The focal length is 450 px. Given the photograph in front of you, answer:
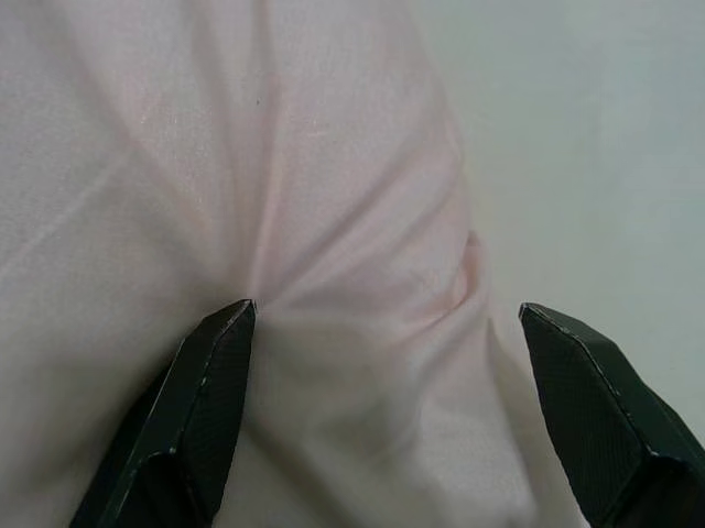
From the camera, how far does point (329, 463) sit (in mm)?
96

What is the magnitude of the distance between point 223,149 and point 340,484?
0.078 metres

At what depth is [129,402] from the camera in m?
0.077

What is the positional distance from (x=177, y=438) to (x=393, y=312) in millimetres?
60

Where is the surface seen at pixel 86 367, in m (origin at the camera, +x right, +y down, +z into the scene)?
(-0.046, 0.019, 0.076)

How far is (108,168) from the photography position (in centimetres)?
8.3

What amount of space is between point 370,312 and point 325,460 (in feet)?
0.115

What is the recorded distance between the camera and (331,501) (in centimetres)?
9.4

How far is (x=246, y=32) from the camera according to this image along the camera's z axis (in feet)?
0.347

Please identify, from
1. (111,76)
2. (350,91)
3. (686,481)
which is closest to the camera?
(686,481)

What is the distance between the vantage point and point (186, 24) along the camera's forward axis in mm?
97

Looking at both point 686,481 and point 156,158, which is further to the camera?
point 156,158

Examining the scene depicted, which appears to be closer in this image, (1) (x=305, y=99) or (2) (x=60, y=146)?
(2) (x=60, y=146)

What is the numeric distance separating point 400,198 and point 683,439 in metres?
0.076

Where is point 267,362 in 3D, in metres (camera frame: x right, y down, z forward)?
(-0.020, 0.025, 0.102)

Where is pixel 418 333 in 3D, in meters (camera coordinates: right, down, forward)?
(0.016, 0.020, 0.111)

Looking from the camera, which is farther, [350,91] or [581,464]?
[350,91]

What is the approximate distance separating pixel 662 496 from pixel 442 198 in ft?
0.265

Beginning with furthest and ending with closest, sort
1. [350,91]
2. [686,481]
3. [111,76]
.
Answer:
[350,91]
[111,76]
[686,481]

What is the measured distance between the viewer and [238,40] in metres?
0.104

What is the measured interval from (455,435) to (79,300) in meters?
0.084

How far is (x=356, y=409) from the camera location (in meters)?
0.101

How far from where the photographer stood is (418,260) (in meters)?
0.117
